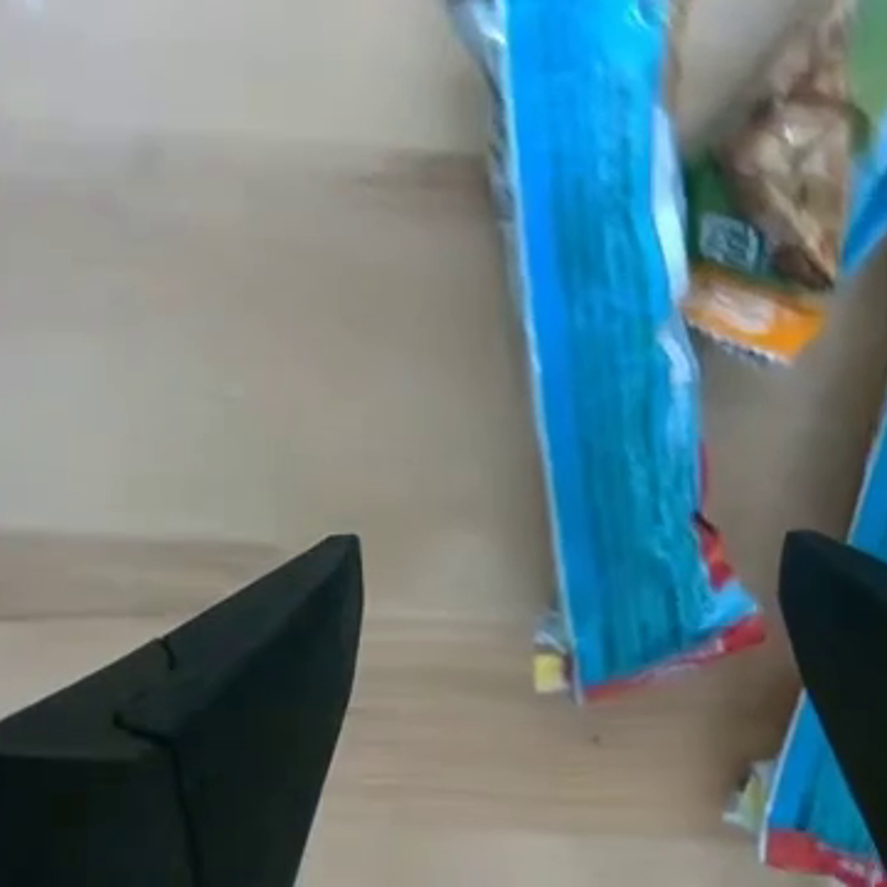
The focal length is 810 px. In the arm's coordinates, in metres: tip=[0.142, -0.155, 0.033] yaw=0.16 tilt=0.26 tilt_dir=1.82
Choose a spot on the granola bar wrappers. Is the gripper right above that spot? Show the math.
Granola bar wrappers: pixel (609, 370)
Where the gripper would land: (586, 543)
Offset right in the picture ≈ 0.003 m
Offset up in the picture ≈ 0.028 m
Picture right, in the arm's axes = (cos(yaw), sin(yaw)) = (cos(0.16), sin(0.16)) = (0.987, 0.159)
Picture up, in the arm's axes = (-sin(yaw), cos(yaw)) = (-0.159, 0.987)
Move = offset right * picture right + offset up * picture up = 0.003 * (0.987, 0.159) + 0.028 * (-0.159, 0.987) = (-0.001, 0.028) m
Goal = tip + move = (0.142, -0.155) + (-0.001, 0.028) = (0.141, -0.127) m
Length of the move = sqrt((-0.001)^2 + 0.028^2) = 0.028 m
Lined up (within 0.02 m)? 0.028 >= 0.02, so no
